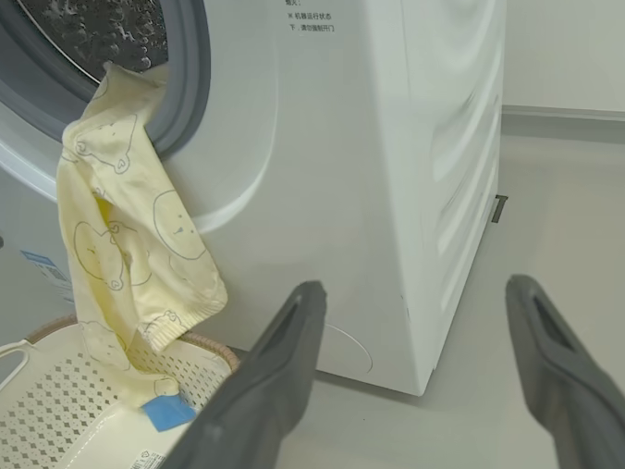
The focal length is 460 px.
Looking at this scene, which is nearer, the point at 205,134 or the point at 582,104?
the point at 205,134

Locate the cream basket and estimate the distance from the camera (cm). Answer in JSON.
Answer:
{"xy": [11, 437], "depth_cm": 56.4}

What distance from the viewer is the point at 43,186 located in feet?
1.873

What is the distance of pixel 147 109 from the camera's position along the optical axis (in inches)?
17.70

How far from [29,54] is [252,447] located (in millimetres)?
586

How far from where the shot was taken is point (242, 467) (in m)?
0.070

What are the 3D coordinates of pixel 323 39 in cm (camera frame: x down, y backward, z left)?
(-11.4, -27.2, -0.7)

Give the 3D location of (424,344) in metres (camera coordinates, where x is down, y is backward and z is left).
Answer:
(0.117, -0.472, -0.118)

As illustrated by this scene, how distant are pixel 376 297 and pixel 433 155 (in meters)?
0.138

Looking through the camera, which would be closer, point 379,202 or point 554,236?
point 379,202

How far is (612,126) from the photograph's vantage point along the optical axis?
84.4 cm

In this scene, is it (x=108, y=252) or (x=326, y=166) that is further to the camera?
(x=108, y=252)

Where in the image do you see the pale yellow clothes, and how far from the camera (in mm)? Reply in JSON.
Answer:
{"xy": [122, 242], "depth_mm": 518}

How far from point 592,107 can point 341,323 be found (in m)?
0.657

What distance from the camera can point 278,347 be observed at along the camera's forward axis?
3.45 inches

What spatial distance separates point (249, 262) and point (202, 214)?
0.064m

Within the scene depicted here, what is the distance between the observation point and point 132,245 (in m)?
0.515

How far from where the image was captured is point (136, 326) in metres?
0.537

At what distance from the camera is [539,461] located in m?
0.444
